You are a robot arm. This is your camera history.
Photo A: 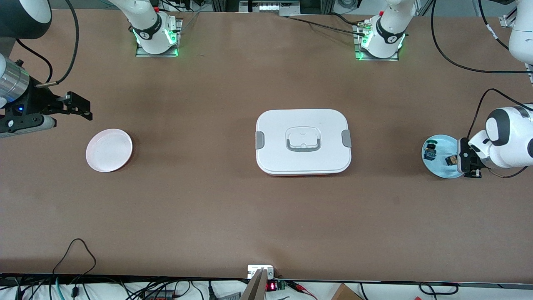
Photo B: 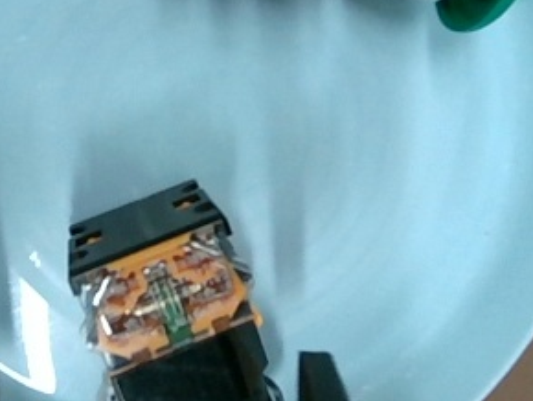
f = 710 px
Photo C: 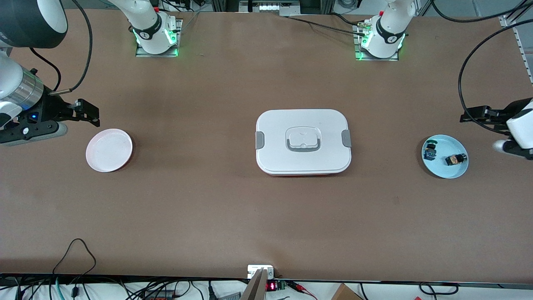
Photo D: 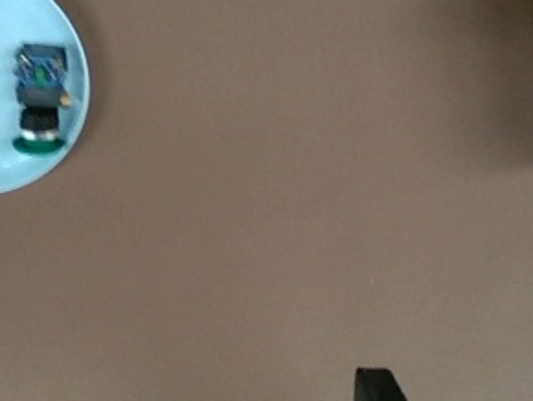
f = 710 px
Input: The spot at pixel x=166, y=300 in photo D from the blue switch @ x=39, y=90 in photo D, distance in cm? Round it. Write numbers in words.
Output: Twenty-three centimetres
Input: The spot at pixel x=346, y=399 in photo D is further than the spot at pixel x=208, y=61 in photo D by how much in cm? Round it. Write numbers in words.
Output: Eighteen centimetres
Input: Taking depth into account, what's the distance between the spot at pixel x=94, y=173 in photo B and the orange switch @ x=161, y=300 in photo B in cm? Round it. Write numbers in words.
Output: Three centimetres
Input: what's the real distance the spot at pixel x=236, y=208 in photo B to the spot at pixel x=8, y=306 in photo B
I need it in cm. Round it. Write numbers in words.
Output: Six centimetres
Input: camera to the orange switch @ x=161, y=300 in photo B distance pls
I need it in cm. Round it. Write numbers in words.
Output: Fifteen centimetres
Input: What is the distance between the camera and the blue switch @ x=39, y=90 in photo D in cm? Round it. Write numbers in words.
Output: Forty-nine centimetres
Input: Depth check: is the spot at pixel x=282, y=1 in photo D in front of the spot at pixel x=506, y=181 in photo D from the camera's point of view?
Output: Yes
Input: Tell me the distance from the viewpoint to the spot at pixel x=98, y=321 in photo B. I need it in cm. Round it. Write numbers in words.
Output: Fifteen centimetres
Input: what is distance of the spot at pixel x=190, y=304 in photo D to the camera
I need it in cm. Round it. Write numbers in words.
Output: Sixty-four centimetres
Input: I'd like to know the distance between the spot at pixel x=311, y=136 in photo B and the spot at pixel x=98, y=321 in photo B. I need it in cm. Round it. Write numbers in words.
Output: Seven centimetres
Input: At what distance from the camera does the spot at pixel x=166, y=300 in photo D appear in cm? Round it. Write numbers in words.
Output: Sixty-three centimetres
